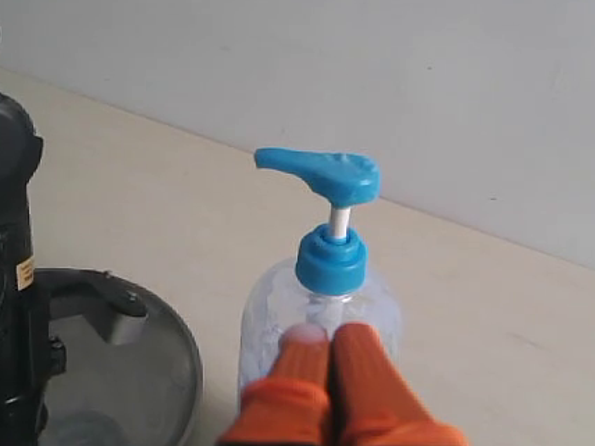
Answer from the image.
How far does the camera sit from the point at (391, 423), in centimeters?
8.5 centimeters from the camera.
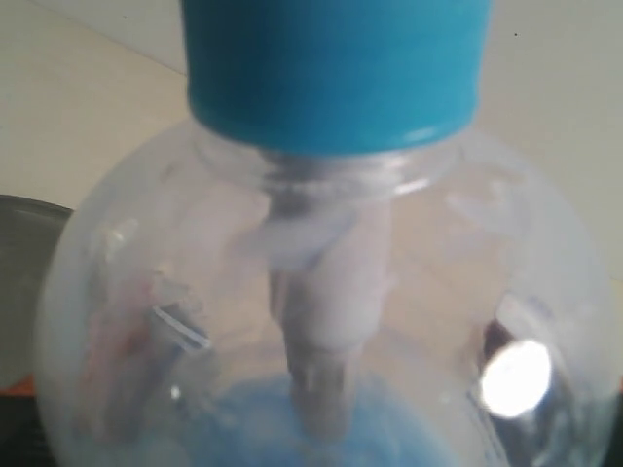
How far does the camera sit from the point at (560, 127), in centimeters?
42.2 centimeters from the camera.
